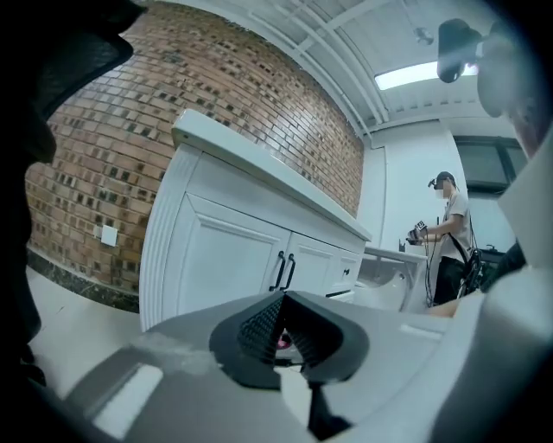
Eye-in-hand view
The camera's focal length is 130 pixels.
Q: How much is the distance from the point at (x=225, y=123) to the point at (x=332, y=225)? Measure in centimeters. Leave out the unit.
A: 82.7
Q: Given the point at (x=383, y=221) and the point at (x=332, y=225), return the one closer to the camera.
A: point at (x=332, y=225)
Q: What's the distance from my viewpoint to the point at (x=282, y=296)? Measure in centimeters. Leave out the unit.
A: 9.7
